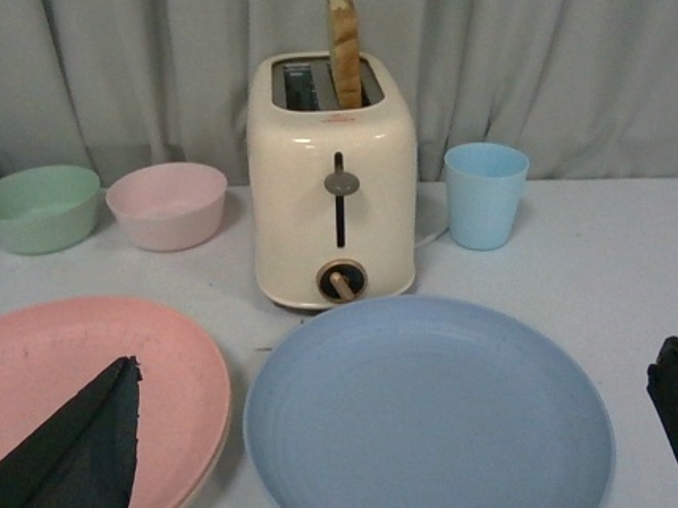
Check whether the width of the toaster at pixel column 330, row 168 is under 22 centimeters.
Yes

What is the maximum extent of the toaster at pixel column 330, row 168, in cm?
~19.7 centimeters

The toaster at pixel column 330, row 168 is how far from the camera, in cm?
~45.2 centimeters

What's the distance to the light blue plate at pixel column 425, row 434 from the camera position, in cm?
~41.1 centimeters

